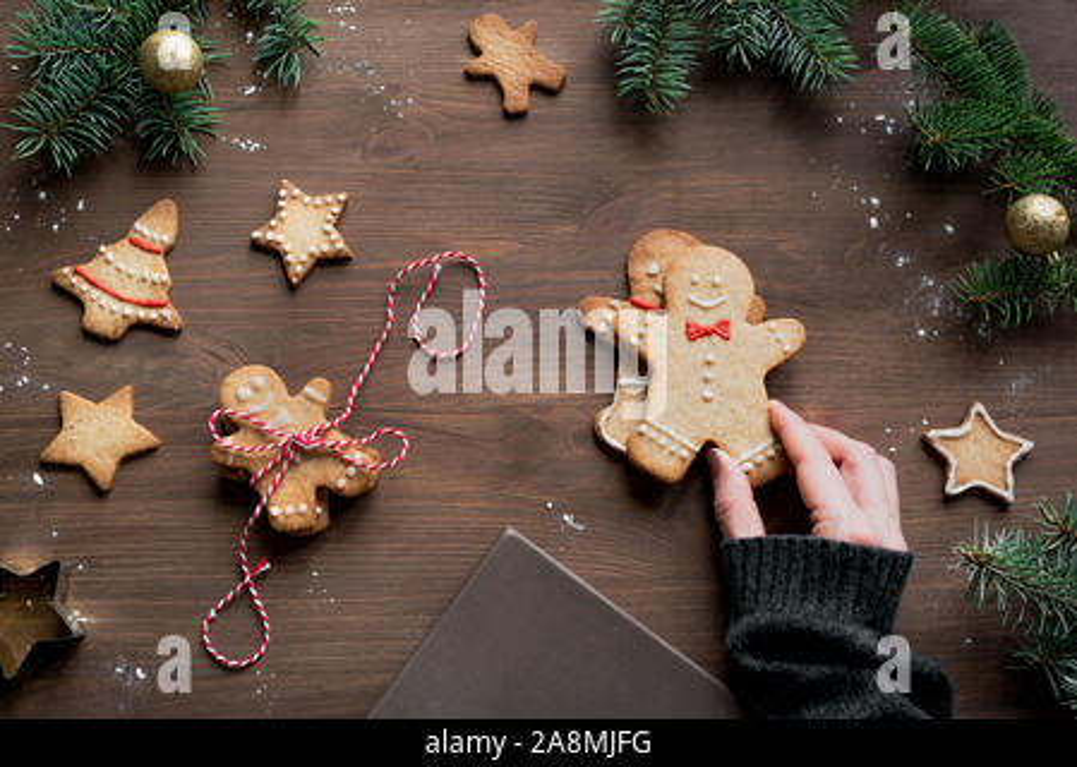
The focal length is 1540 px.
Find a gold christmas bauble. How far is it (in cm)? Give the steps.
Location: (1037, 224)
Opposite edges: (1006, 216), (1068, 233)
Size in pixels = √((1068 − 1006)² + (233 − 216)²) = 64 px
True size ≈ 3.1 cm
Depth = focal length × true size ÷ size in pixels = 1540 × 3.1 ÷ 64 = 74.6 cm
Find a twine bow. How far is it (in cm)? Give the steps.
Location: (327, 444)
Opposite edges: (202, 641), (456, 252)
Size in pixels = √((456 − 202)² + (641 − 252)²) = 465 px
True size ≈ 22.0 cm
Depth = focal length × true size ÷ size in pixels = 1540 × 22.0 ÷ 465 = 72.9 cm
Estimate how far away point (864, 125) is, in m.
0.787
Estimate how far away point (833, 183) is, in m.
0.782
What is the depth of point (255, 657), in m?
0.733
